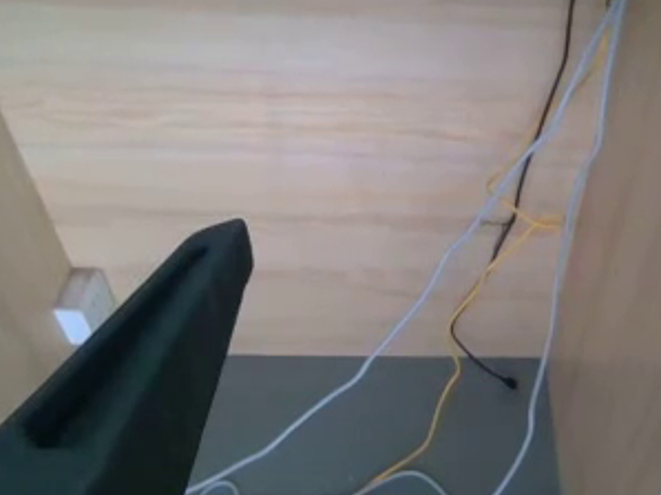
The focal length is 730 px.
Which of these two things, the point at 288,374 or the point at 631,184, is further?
the point at 288,374

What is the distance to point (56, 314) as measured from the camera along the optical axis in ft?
3.55

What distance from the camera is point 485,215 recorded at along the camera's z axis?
986 mm

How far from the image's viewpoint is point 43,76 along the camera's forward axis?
0.94m

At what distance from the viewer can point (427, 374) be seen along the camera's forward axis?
116.8 centimetres

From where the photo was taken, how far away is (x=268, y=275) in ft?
3.69

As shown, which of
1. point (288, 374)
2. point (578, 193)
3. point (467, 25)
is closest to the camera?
point (467, 25)

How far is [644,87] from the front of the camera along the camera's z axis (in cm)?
69.6

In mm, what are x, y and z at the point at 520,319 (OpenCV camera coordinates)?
(288, 113, 1117)

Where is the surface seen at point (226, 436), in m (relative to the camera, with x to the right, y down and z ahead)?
(-0.150, 0.283, 1.152)

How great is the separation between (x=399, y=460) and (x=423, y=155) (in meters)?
0.45

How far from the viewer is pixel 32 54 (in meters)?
0.92

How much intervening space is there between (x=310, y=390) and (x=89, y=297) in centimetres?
33.7

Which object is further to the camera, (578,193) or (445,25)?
(578,193)

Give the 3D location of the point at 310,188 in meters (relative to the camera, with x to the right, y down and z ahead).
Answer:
(-0.024, -0.073, 0.999)

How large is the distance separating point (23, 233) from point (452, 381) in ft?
2.02

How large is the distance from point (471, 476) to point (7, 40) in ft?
2.59

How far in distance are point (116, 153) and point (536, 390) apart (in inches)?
26.45

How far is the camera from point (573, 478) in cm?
94.9

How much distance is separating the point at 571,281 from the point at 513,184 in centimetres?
17.0

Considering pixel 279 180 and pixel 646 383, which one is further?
pixel 279 180

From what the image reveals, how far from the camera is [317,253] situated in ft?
3.53

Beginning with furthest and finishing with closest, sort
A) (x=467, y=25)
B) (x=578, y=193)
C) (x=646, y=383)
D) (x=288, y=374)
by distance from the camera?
(x=288, y=374) → (x=578, y=193) → (x=467, y=25) → (x=646, y=383)
